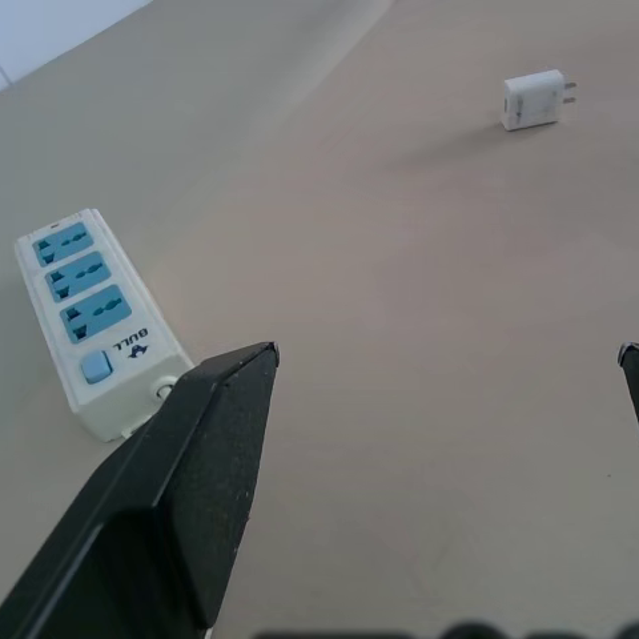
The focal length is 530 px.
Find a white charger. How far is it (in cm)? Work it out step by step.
Position in the image: (535, 96)
Endpoints: (533, 74), (542, 124)
Apparent size = sqrt((542 - 533)^2 + (124 - 74)^2) = 51 px
True size: about 3.9 cm
Distance = focal length * true size / apparent size = 530 * 3.9 / 51 = 40.5 cm
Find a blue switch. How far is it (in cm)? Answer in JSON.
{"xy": [95, 362], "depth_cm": 26.3}
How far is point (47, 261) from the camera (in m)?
0.322
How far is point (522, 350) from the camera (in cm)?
28.6
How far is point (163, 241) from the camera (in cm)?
38.0
